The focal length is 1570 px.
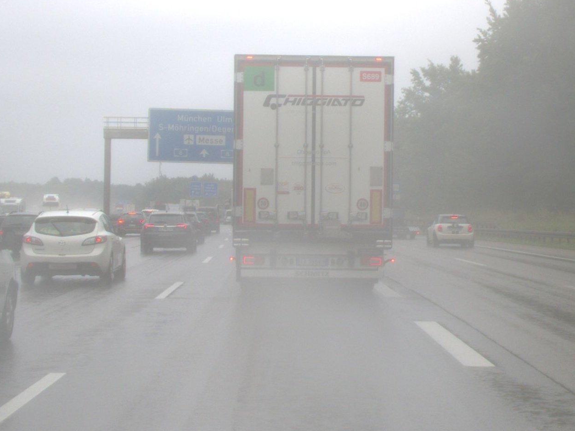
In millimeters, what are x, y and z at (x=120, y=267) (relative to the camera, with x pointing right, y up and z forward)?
(-3201, -984, 30194)

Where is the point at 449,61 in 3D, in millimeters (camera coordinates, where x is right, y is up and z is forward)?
(2593, 2456, 25213)

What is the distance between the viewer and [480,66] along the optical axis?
25283mm

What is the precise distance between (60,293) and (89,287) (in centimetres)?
56

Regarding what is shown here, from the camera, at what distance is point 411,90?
25.3 m

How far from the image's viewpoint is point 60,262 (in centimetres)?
2992

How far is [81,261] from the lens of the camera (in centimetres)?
2986

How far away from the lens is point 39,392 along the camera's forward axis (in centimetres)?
1281

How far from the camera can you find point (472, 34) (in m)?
25.0

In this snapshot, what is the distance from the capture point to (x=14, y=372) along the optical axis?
45.6 feet

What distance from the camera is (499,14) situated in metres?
25.1

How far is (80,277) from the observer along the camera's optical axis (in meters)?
30.0

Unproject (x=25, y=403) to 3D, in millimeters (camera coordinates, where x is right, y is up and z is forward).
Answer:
(-2019, -1442, 12174)
